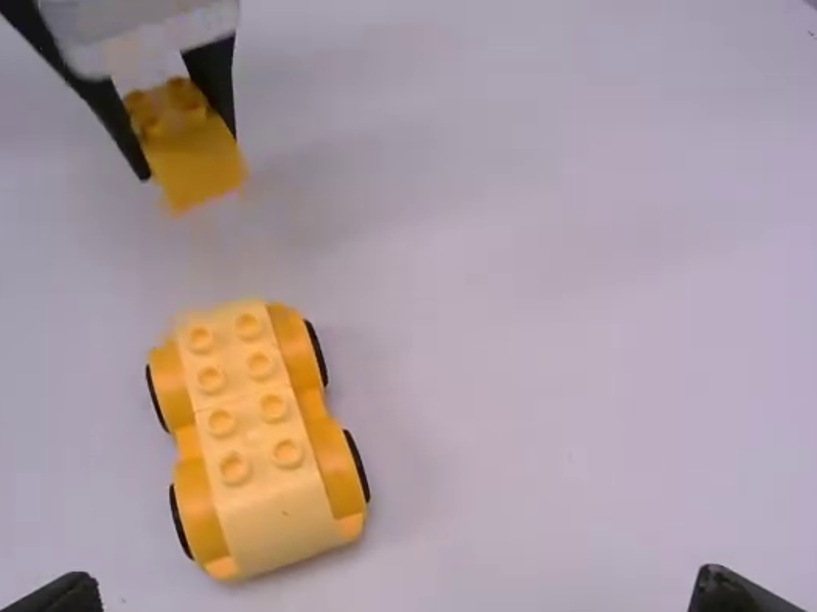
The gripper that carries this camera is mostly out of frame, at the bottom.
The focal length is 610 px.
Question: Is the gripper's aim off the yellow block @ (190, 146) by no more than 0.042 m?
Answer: no

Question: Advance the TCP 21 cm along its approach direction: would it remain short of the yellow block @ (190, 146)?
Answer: no

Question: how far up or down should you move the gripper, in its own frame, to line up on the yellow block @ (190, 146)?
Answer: up by 0.053 m

